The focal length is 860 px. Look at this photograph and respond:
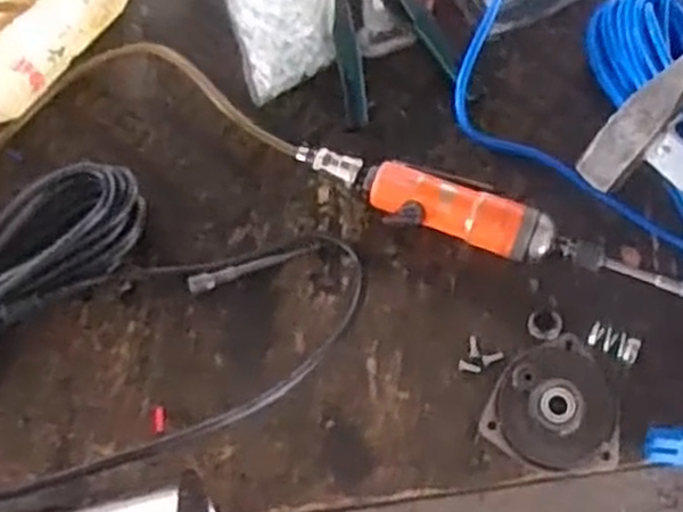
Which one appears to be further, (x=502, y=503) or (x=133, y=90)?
(x=133, y=90)

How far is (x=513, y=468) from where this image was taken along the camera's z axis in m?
0.599

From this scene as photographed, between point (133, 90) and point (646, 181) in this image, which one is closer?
point (646, 181)

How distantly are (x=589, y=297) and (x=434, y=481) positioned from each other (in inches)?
7.00

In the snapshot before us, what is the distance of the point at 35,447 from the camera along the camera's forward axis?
2.116 ft

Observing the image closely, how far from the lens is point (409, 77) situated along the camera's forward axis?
71.4cm

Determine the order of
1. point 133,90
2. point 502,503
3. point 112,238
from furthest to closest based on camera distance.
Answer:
point 133,90 > point 112,238 > point 502,503

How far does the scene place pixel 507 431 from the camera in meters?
0.608

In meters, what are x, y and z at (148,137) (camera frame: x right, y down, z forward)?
(-0.155, -0.098, 0.730)

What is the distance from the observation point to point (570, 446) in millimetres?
595

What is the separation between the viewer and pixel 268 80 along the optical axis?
71.7cm

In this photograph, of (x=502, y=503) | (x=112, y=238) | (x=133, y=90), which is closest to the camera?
(x=502, y=503)

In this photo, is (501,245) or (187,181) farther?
(187,181)

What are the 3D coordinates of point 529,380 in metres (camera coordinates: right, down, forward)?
(0.135, 0.090, 0.609)

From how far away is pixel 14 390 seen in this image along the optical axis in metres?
0.654

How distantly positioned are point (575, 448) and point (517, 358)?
0.246ft

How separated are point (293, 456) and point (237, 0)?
0.364 m

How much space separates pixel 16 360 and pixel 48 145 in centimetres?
17.8

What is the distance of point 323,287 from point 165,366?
0.126 m

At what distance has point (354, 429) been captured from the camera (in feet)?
2.039

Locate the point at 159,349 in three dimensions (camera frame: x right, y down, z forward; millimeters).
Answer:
(-129, 67, 661)

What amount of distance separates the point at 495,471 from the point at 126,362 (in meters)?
0.275

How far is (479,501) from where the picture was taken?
0.599 metres
